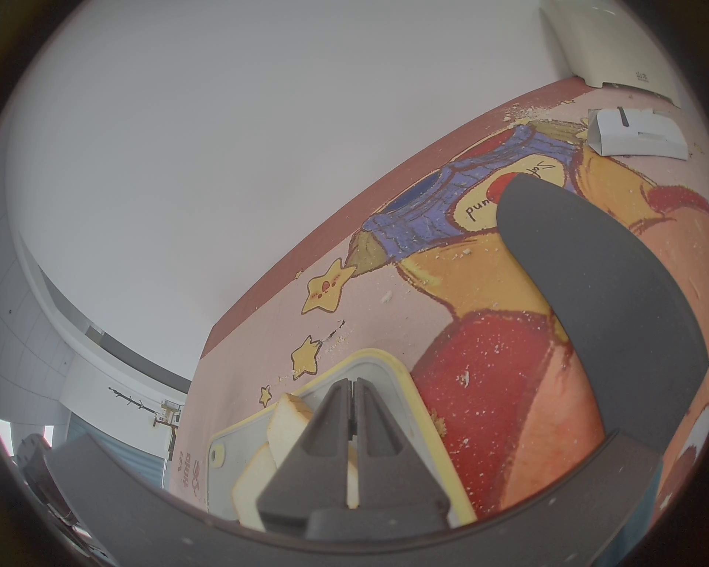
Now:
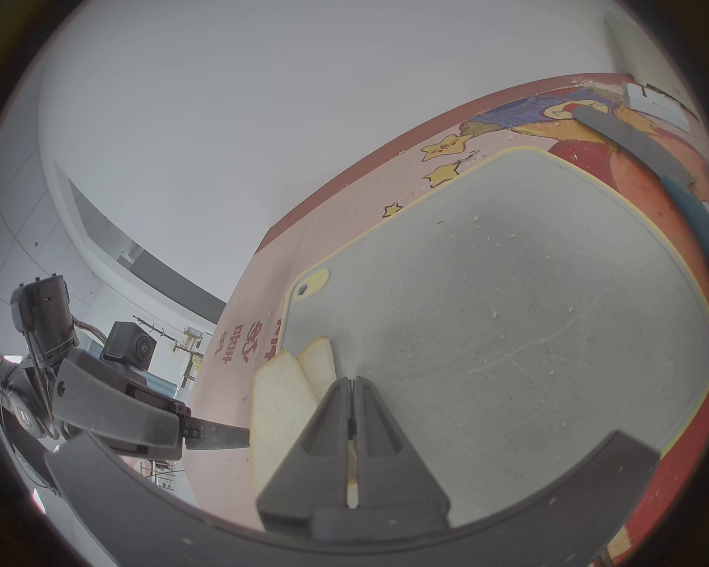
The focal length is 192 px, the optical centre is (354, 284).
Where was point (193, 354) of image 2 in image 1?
[174, 428]
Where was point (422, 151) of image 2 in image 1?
[307, 289]
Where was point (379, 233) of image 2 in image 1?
[251, 430]
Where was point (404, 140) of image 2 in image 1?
[306, 247]
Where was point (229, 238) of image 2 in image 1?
[179, 333]
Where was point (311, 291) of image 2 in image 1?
[219, 463]
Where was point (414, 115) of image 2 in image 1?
[316, 212]
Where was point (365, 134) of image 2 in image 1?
[272, 240]
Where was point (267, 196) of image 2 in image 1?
[201, 300]
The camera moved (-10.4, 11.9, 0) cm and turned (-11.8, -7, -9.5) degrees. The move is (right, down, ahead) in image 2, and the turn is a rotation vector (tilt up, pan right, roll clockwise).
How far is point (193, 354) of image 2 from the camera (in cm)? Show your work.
Same point in image 1: (174, 428)
Lens distortion: too large to triangulate
Estimated depth ≈ 213.5 cm
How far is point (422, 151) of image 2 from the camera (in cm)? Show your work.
Same point in image 1: (307, 289)
Lens distortion: too large to triangulate
Estimated depth ≈ 19.9 cm
